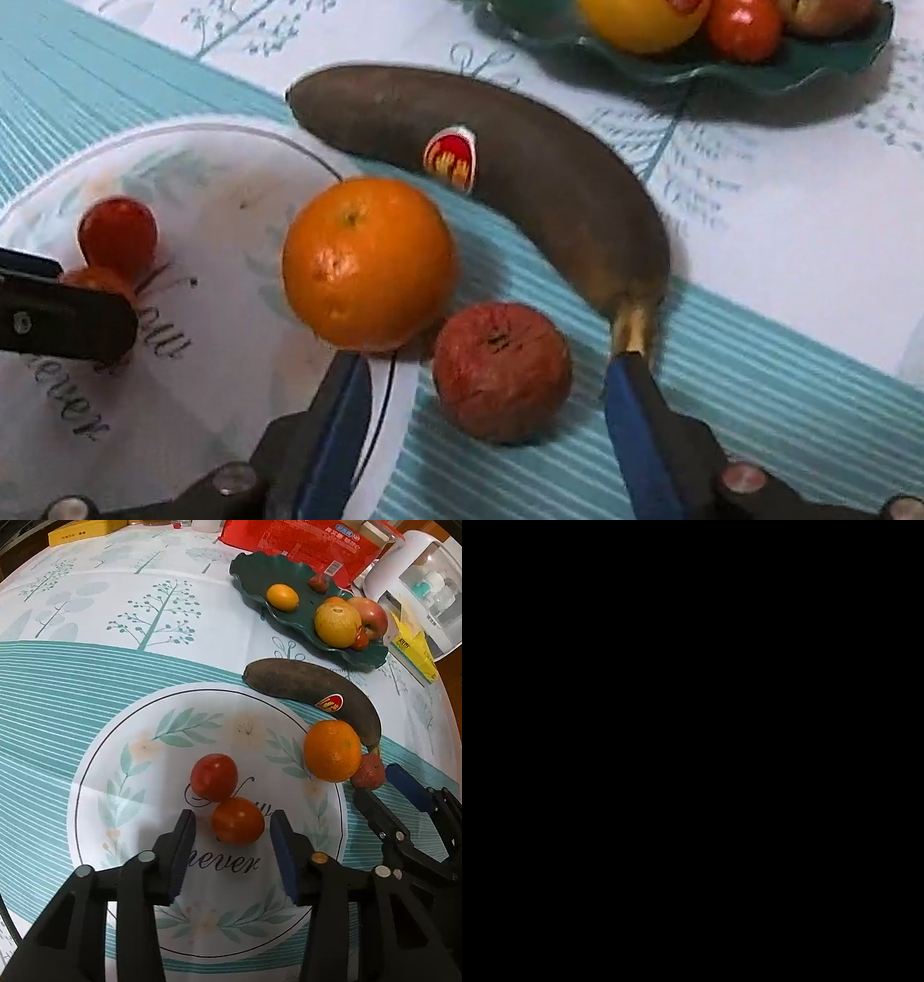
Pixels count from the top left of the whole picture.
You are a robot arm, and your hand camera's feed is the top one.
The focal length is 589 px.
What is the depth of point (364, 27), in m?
0.258
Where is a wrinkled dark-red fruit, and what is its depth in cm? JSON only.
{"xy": [502, 372], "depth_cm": 12.2}
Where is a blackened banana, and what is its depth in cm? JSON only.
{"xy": [514, 165], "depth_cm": 16.2}
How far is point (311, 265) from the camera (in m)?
0.136
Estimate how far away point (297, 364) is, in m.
0.152
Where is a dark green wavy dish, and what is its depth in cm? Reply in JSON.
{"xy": [490, 5], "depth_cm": 21.9}
